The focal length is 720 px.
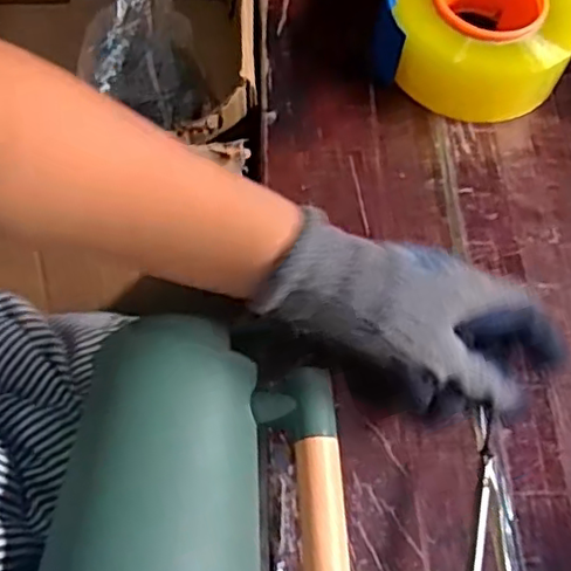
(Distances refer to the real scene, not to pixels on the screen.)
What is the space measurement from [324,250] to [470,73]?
0.786 ft

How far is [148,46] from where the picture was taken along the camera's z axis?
0.609 metres

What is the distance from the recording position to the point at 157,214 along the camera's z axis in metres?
0.330

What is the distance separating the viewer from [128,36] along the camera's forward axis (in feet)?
2.004

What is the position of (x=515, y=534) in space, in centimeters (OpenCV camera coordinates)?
(12.6, 13.7, 40.1)

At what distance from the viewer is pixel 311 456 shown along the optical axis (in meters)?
0.367

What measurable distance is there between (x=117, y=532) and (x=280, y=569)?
96 millimetres

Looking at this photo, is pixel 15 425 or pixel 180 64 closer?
pixel 15 425

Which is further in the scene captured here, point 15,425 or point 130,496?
point 15,425

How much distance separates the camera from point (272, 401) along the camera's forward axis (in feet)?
1.273

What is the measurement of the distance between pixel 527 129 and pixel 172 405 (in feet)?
1.099

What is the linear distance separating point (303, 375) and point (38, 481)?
18.1 centimetres

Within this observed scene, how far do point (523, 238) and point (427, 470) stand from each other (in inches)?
6.80

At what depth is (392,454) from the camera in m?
0.411

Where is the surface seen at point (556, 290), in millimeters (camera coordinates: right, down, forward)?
(175, 3, 466)

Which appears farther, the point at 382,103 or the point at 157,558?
the point at 382,103

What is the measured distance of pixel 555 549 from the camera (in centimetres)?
39.8

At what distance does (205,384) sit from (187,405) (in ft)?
0.049

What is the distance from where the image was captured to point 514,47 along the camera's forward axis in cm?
48.8

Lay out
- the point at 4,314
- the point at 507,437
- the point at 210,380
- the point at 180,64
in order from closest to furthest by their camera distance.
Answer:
the point at 210,380 < the point at 507,437 < the point at 4,314 < the point at 180,64

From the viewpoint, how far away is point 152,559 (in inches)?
13.19

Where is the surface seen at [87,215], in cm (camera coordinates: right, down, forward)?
(-9.0, -3.2, 32.9)

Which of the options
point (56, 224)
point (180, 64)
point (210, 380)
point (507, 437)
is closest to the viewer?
point (56, 224)
